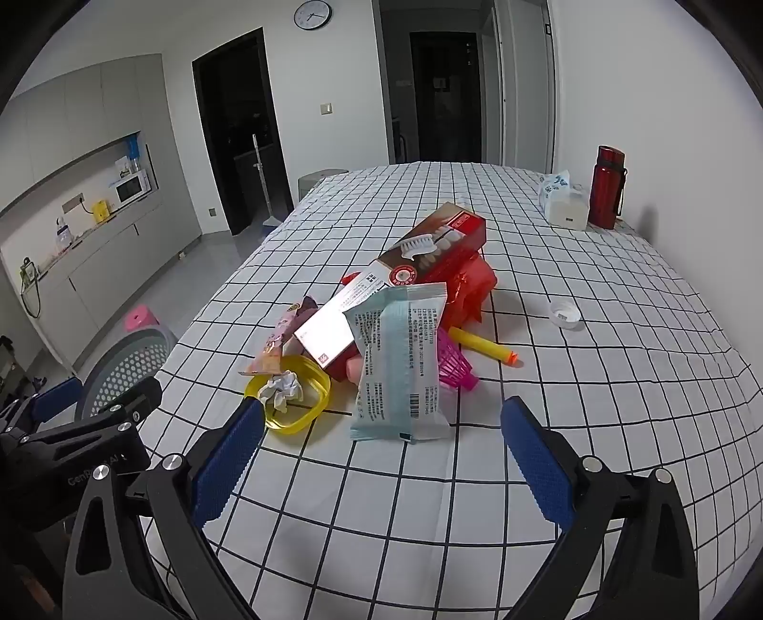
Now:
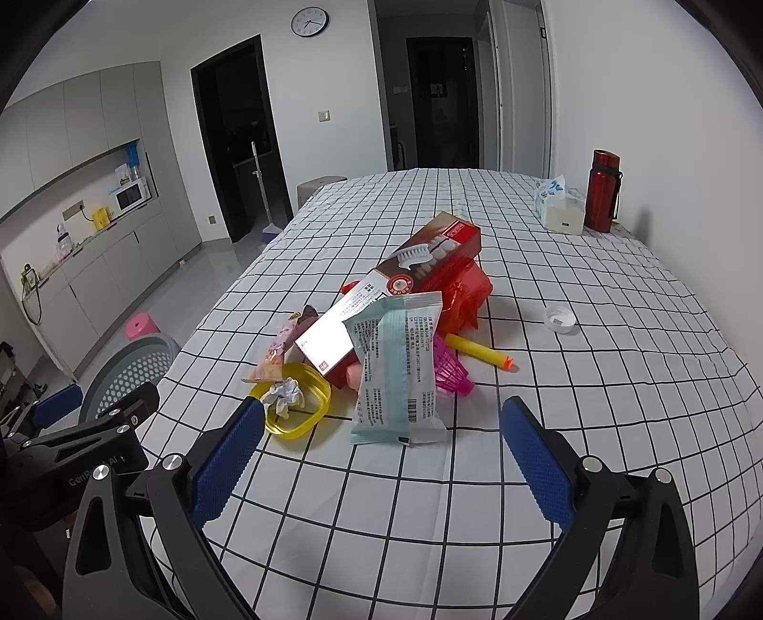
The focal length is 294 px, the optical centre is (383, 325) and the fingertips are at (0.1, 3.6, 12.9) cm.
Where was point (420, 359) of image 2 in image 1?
[423, 352]
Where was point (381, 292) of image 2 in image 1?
[383, 283]
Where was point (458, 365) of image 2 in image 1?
[462, 359]
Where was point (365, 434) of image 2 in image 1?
[365, 430]
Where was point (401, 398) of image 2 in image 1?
[403, 393]
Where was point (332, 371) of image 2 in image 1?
[332, 364]
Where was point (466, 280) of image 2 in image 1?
[470, 272]
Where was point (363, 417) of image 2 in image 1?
[363, 412]
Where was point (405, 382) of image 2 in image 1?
[407, 376]
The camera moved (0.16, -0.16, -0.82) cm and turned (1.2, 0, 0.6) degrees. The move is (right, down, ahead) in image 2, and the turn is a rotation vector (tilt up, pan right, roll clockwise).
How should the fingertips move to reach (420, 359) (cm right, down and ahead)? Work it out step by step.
Match in image 1: (423, 352)
Lens distortion: small
Without the rotation = (423, 352) rotated by (-1.2, 0, -0.6) degrees = (423, 358)
Parallax in x = 423 - 420 = 3 px, too small to triangulate
Estimated depth ~ 20.2 cm
Right of the camera = (x - centre x) * depth / focal length = (420 - 383) * 20.2 / 294 = 2.5 cm
Down from the camera = (y - centre y) * depth / focal length = (359 - 325) * 20.2 / 294 = 2.3 cm
From the fingertips = (right, down, depth) - fingertips = (2.5, 2.3, 20.2) - (0.1, 3.6, 12.9) = (2.4, -1.3, 7.3) cm
Between the fingers? no
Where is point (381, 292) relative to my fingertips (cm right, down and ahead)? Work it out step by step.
Match in image 1: (383, 283)
Lens distortion: small
Without the rotation = (383, 283) rotated by (-1.2, 0, -0.6) degrees = (383, 289)
Parallax in y = 289 - 292 = -3 px, too small to triangulate
Estimated depth ~ 26.6 cm
Right of the camera = (x - centre x) * depth / focal length = (381 - 383) * 26.6 / 294 = -0.2 cm
Down from the camera = (y - centre y) * depth / focal length = (292 - 325) * 26.6 / 294 = -3.0 cm
From the fingertips = (right, down, depth) - fingertips = (-0.2, -3.0, 26.6) - (0.1, 3.6, 12.9) = (-0.3, -6.6, 13.7) cm
Between the fingers? no
